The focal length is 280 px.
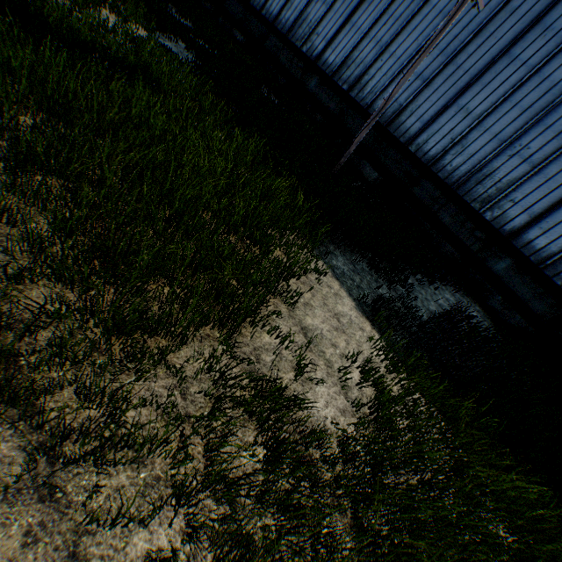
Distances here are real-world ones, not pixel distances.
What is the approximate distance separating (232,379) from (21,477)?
1614mm

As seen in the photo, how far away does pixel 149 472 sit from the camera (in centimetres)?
220

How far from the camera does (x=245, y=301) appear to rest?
340 cm

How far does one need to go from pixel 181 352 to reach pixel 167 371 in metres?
0.25

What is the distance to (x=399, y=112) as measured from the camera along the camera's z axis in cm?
1292

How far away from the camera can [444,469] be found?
3920 millimetres

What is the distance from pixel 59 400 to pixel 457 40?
17259 mm

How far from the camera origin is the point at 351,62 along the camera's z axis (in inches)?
555

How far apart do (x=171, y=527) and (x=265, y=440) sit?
967 mm

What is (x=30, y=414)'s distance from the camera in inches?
79.8

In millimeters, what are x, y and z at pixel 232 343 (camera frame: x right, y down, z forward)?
(-588, 758, 3393)

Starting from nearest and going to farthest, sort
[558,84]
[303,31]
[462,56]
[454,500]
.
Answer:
[454,500], [558,84], [462,56], [303,31]

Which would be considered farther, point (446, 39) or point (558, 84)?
point (446, 39)

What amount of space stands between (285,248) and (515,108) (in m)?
12.2

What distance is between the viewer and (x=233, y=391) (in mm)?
2844

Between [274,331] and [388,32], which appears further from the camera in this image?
[388,32]

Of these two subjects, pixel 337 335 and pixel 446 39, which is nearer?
pixel 337 335

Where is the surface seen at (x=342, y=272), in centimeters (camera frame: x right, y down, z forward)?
(135, -18, 621)

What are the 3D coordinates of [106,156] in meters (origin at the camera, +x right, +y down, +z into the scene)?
(-2.36, -1.68, 3.80)

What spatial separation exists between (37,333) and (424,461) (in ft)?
15.0

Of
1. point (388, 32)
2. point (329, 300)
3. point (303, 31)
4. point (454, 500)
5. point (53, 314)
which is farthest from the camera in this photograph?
point (303, 31)

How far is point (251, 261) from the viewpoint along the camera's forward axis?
4.43 m

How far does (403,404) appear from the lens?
4.25m
